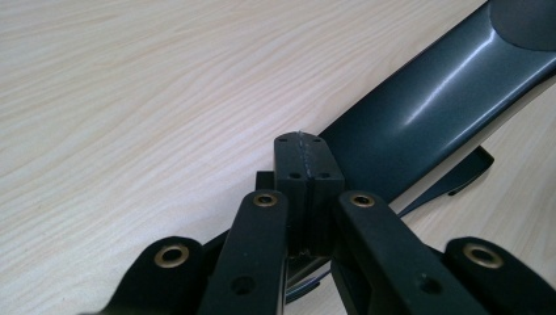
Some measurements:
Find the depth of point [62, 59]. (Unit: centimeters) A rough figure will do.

Point [62, 59] sits about 25 centimeters away.

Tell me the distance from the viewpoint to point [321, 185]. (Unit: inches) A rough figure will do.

Point [321, 185] sits about 3 inches away.

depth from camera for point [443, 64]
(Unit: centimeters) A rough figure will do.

Around 11 centimeters.

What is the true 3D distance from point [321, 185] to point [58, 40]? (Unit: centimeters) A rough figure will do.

My estimate is 30 centimeters.

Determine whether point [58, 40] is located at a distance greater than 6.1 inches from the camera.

yes

